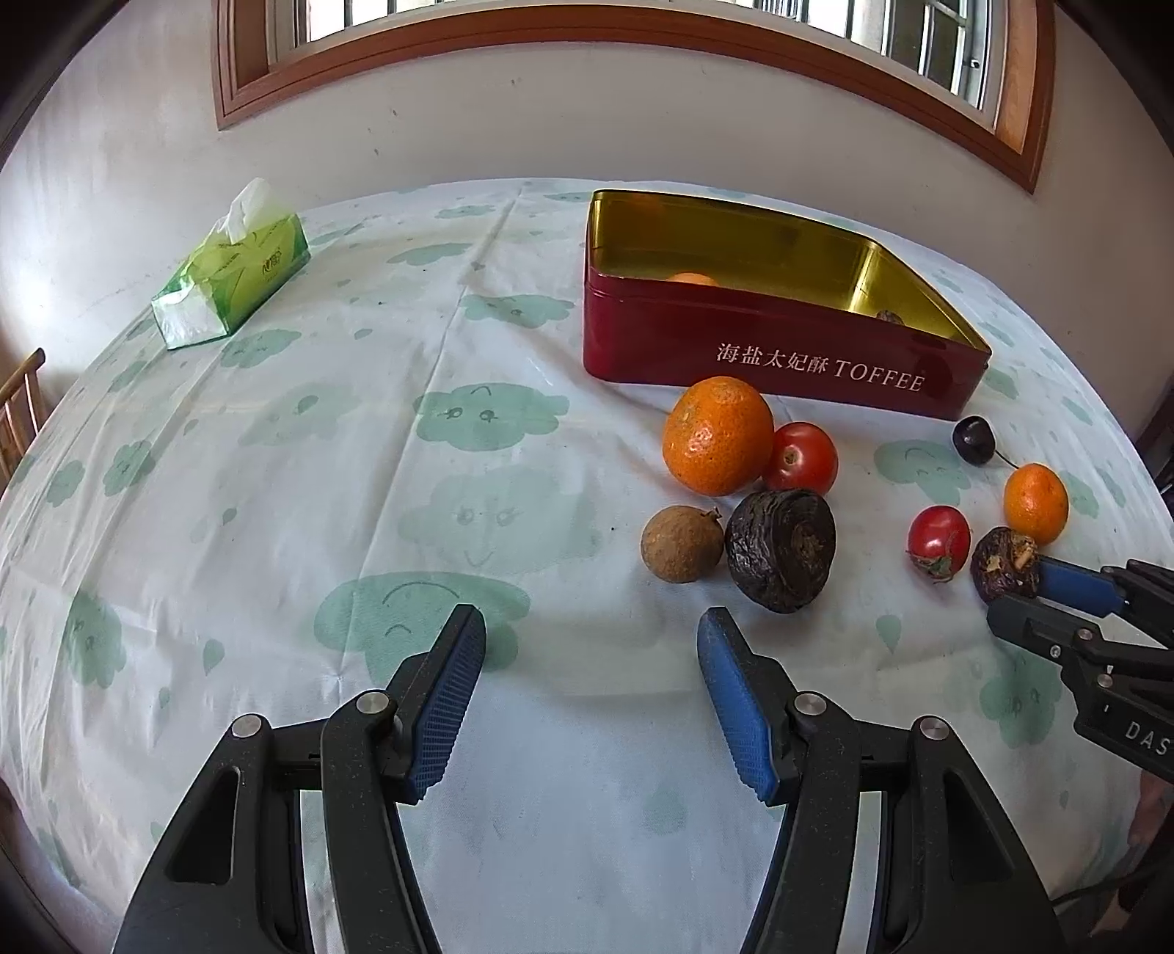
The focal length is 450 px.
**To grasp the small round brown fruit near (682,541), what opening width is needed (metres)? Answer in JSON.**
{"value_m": 0.025}

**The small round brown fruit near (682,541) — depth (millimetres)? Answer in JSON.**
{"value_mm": 128}

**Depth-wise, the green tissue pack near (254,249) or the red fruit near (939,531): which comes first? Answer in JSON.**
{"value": "red fruit"}

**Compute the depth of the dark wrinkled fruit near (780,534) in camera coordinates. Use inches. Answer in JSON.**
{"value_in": 4.8}

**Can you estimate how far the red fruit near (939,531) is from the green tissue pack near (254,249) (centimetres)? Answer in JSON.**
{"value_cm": 47.1}

